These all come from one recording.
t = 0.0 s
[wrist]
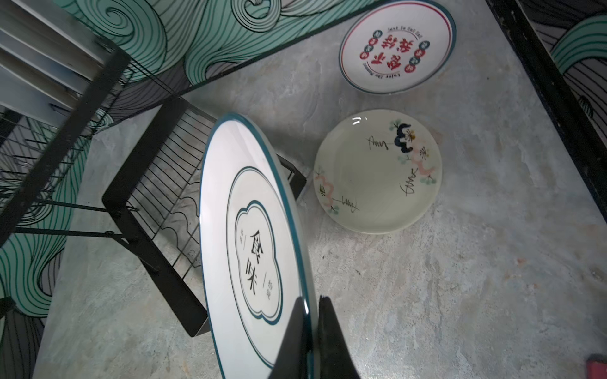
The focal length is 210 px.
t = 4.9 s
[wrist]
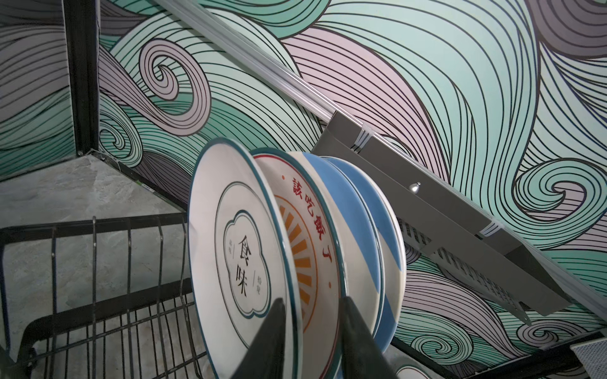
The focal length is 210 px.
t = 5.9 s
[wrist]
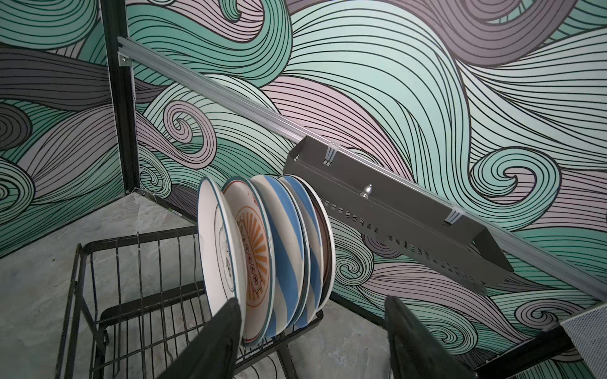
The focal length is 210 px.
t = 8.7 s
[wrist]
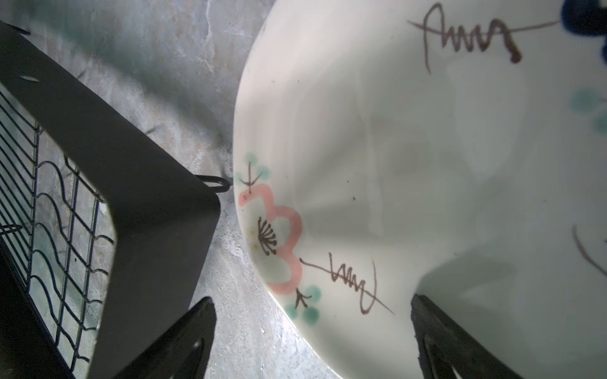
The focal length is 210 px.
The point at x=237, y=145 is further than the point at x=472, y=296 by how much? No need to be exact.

around 26 mm

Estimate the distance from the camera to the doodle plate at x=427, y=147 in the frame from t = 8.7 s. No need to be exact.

around 93 mm

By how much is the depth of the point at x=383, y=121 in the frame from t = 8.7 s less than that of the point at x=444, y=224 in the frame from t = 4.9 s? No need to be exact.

166 mm

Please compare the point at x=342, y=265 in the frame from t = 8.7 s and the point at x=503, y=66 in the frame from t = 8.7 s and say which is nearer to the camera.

the point at x=503, y=66 in the frame from t = 8.7 s

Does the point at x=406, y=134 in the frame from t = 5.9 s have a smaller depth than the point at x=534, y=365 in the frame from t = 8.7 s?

no

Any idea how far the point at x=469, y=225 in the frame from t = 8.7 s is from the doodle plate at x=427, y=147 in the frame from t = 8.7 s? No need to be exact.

around 36 mm

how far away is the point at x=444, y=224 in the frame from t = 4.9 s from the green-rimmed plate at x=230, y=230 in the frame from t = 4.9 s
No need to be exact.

around 249 mm

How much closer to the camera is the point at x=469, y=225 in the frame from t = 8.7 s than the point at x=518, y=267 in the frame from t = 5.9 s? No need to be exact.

388 mm

